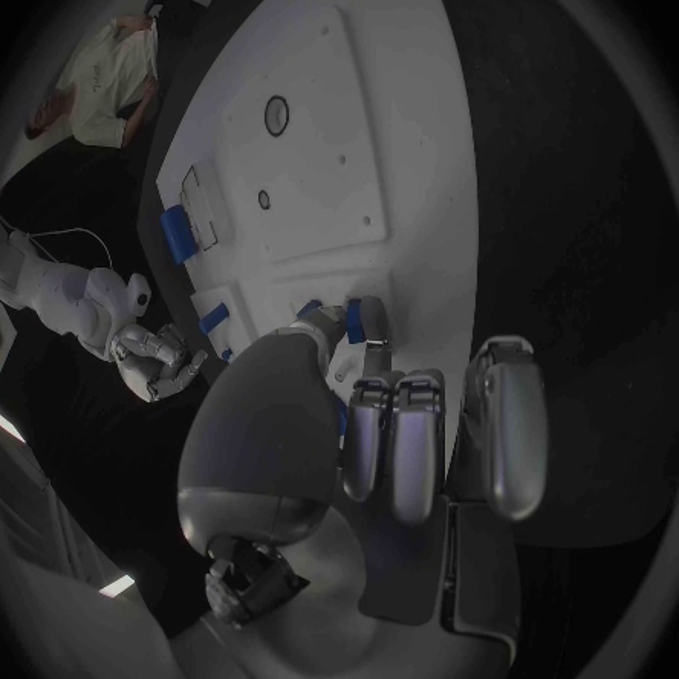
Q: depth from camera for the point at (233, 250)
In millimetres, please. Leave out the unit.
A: 195
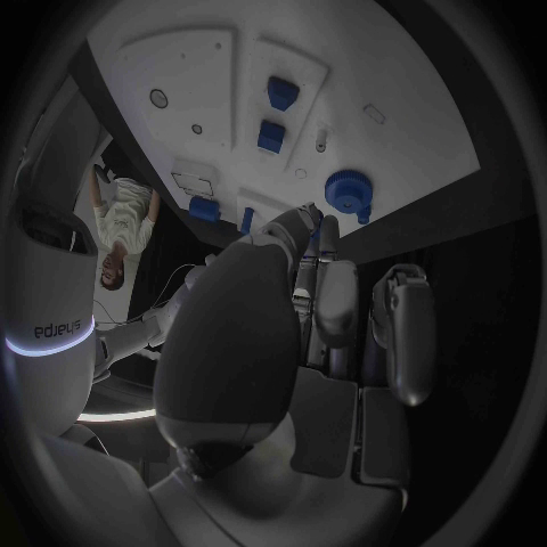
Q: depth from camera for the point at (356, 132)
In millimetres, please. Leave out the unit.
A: 106
